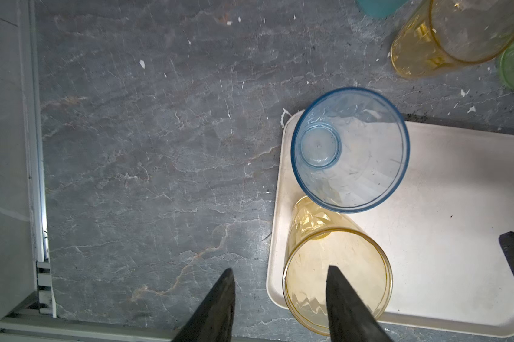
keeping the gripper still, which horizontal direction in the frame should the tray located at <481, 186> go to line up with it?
Left.
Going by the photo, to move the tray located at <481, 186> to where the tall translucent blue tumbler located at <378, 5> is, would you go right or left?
Left.
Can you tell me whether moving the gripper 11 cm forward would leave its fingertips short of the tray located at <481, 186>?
Yes.
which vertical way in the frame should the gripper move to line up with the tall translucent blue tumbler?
Up.
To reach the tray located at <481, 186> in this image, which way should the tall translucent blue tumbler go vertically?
Down.
